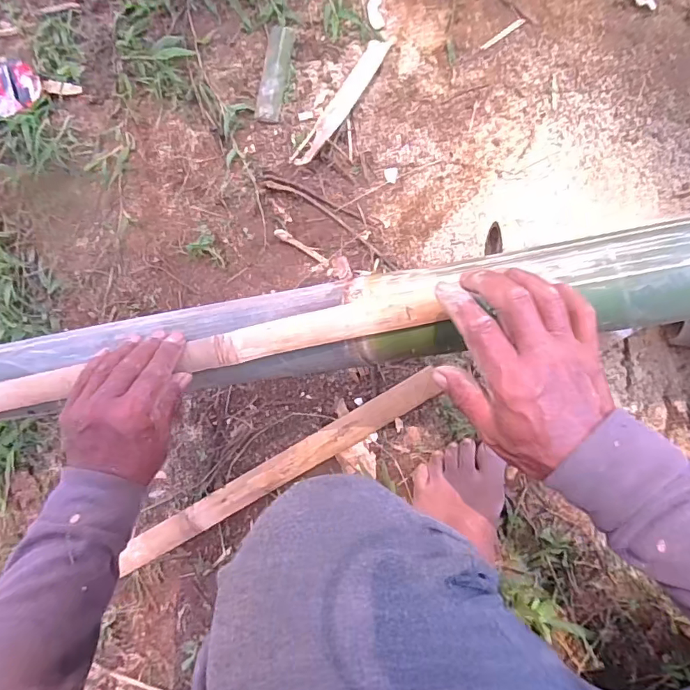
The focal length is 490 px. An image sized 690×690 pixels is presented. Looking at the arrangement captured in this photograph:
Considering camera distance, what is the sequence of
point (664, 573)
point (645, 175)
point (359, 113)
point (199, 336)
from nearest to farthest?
1. point (664, 573)
2. point (199, 336)
3. point (645, 175)
4. point (359, 113)

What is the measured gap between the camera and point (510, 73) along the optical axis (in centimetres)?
64.6

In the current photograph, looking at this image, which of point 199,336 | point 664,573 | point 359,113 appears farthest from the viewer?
point 359,113

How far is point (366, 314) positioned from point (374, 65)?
449 mm

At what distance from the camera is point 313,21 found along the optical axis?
0.71 metres

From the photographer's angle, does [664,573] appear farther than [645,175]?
No

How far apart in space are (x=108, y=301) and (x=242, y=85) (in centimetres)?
36.5

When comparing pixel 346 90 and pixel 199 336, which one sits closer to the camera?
pixel 199 336

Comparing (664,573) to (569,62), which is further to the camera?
(569,62)

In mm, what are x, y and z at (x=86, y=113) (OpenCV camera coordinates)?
(-393, -353, 742)

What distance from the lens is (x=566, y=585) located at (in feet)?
1.77

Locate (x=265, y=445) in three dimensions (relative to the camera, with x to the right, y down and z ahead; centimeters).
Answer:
(-10.3, 13.0, 63.4)

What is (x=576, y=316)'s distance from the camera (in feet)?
1.11

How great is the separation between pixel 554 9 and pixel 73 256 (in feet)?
2.46

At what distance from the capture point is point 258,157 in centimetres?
67.9

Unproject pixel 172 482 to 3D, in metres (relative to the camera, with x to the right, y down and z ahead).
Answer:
(-0.231, 0.185, 0.653)

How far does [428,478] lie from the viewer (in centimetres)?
57.1

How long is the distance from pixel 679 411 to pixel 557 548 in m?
0.21

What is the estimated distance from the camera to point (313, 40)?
2.316ft

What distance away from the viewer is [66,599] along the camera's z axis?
13.34 inches

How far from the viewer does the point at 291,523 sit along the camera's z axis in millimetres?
223

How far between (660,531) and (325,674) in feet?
0.70

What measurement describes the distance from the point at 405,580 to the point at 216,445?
1.600ft
